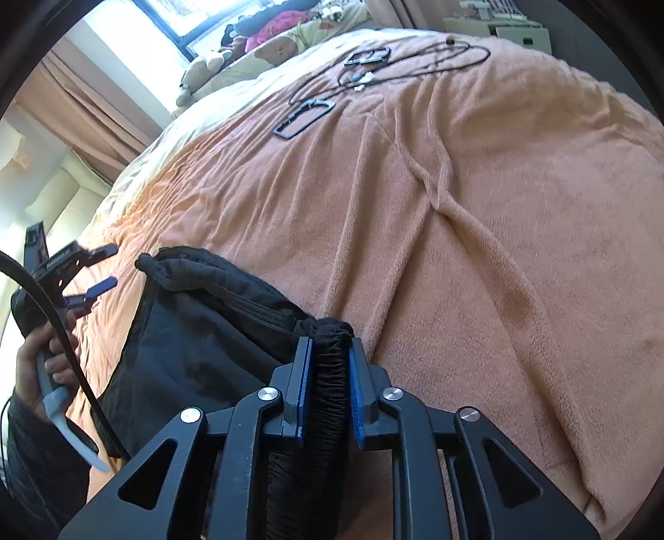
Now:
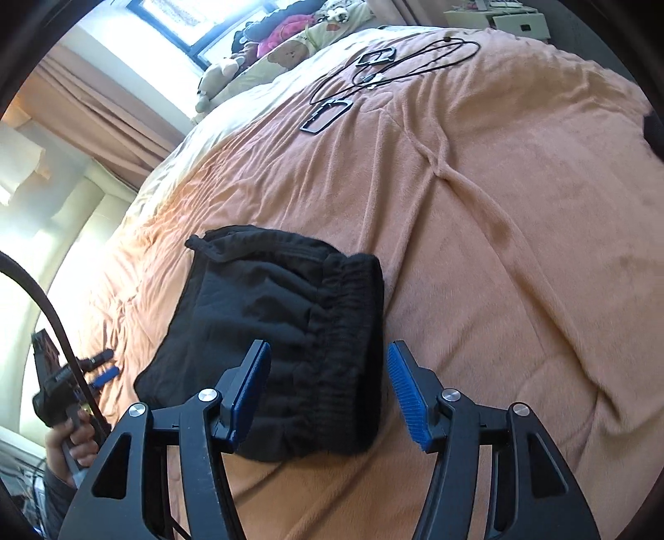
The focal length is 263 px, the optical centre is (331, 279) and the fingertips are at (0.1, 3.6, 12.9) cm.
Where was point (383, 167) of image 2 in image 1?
[364, 189]
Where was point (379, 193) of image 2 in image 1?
[357, 226]
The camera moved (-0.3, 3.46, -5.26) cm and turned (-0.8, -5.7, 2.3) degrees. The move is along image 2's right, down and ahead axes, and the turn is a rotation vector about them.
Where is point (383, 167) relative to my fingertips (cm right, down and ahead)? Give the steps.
Match in image 1: (364, 189)
Lens distortion: too large to triangulate
Depth by eye ≈ 21.7 cm
Right of the camera ≈ 4.6 cm
Down from the camera ≈ -10.0 cm
From the fingertips = (right, down, depth) - fingertips = (4.6, -10.0, 21.7) - (0.1, 3.6, 12.9) = (4.5, -13.6, 8.8) cm
Between the fingers? no
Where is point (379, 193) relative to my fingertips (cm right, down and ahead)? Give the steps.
Match in image 1: (357, 226)
Lens distortion: too large to triangulate
Depth by eye ≈ 20.6 cm
Right of the camera ≈ 4.0 cm
Down from the camera ≈ -7.1 cm
From the fingertips = (right, down, depth) - fingertips = (4.0, -7.1, 20.6) - (0.1, 3.6, 12.9) = (3.9, -10.7, 7.7) cm
Between the fingers? no
